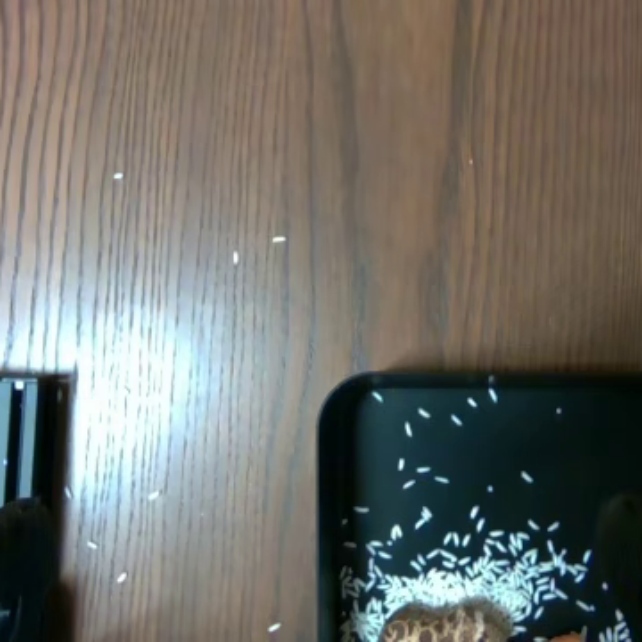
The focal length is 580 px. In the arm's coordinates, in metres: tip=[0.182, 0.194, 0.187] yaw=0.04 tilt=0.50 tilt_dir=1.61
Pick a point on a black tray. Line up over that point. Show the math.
Black tray: at (605, 436)
Going straight down, the gripper lands at: (325, 415)
Gap right in the picture ~ 0.139 m
Gap up in the picture ~ -0.013 m
Picture right, in the arm's axes = (cos(yaw), sin(yaw)) = (cos(0.04), sin(0.04)) = (0.999, 0.040)
Picture up, in the arm's axes = (-sin(yaw), cos(yaw)) = (-0.040, 0.999)
Move = gap right * picture right + gap up * picture up = 0.139 * (0.999, 0.040) + (-0.013) * (-0.040, 0.999) = (0.139, -0.007) m
New position = tip + move = (0.182, 0.194) + (0.139, -0.007) = (0.321, 0.187) m
Distance to move = sqrt(0.139**2 + (-0.007)**2) = 0.139 m
Lined up already (within 0.02 m)? 0.139 >= 0.02, so no
